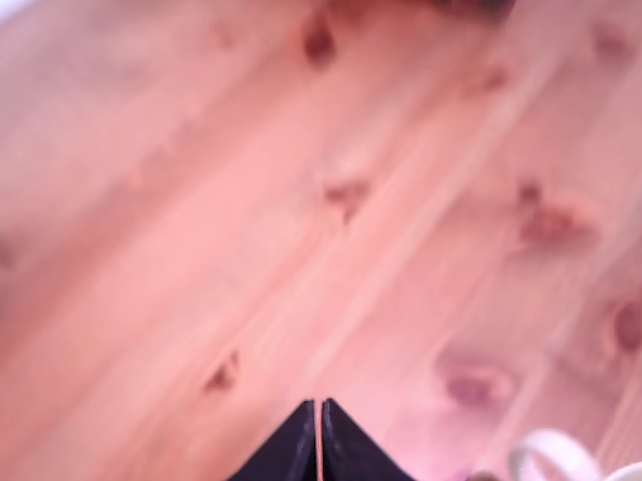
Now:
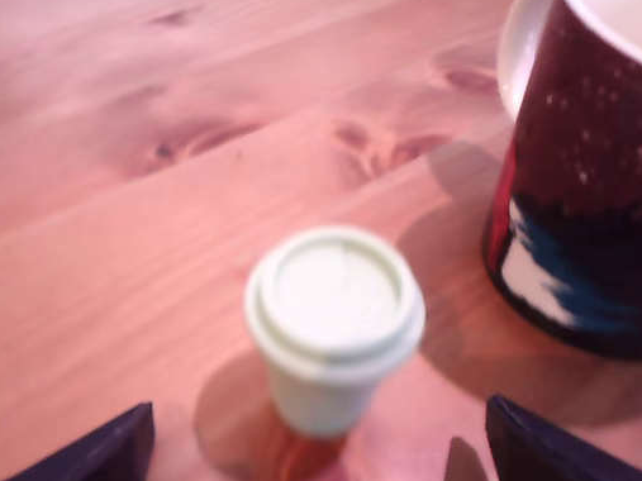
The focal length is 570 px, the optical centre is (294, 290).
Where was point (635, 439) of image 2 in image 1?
out of view
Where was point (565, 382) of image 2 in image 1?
out of view
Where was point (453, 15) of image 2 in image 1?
[432, 298]
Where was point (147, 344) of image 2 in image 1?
out of view
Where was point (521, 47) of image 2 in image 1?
[523, 458]
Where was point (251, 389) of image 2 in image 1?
out of view
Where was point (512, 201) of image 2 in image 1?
out of view
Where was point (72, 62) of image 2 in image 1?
[166, 469]
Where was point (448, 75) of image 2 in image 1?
[448, 386]
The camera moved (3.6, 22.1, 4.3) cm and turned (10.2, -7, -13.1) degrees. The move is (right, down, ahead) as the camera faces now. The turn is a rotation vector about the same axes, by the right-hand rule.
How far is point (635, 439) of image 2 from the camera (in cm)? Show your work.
Match in image 1: out of view, so can't triangulate
Depth by eye ~ 14.0 cm
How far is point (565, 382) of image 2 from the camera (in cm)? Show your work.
Match in image 1: out of view, so can't triangulate
Depth by eye ~ 15.0 cm
